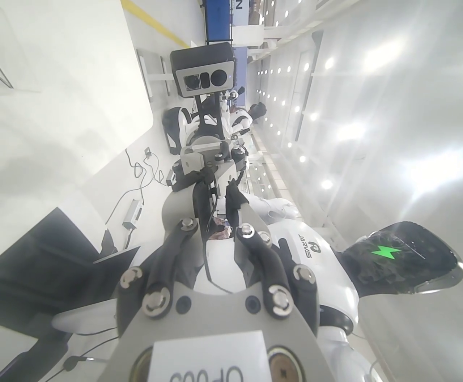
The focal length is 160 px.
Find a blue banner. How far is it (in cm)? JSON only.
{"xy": [220, 10], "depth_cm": 466.0}
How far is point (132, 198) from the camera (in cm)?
157.1
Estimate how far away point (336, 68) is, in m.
4.503
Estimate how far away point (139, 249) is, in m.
0.585
